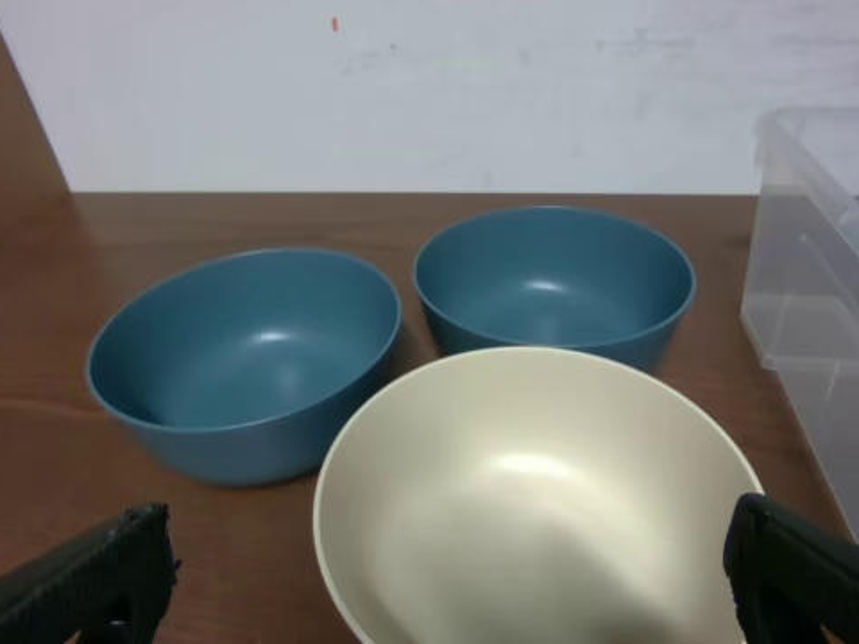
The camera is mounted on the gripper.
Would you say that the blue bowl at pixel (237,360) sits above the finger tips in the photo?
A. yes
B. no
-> A
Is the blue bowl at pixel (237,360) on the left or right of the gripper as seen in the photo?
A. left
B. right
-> A
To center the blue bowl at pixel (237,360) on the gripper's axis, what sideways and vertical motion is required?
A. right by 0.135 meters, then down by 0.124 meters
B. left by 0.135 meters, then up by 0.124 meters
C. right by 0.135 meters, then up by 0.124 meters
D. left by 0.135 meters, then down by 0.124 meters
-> D
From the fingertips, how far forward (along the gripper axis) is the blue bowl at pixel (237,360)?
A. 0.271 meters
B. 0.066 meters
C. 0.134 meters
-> A
